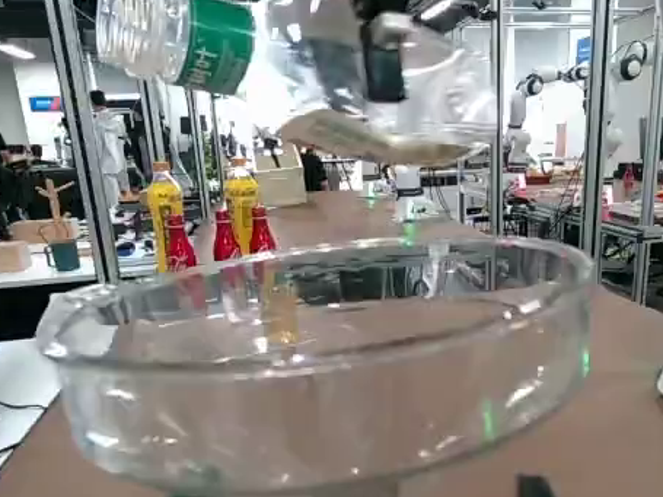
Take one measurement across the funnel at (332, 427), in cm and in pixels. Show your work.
Physical size ≈ 8.5 cm
Edge pixels: (73, 431), (532, 424)
Size in the image = √((532 − 73)² + (431 − 424)²) = 459 px
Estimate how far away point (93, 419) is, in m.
0.10
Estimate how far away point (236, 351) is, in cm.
17.5
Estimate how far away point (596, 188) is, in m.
1.55
